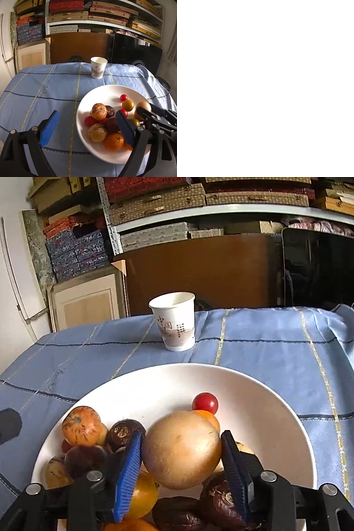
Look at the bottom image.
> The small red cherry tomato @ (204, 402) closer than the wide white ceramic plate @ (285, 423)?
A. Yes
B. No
B
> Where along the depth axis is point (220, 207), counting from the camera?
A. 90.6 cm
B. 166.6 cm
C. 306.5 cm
A
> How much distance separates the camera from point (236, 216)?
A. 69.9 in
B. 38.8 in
B
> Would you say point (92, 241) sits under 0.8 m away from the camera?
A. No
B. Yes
A
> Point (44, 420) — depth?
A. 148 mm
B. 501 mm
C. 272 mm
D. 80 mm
C
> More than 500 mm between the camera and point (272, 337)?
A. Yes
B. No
B
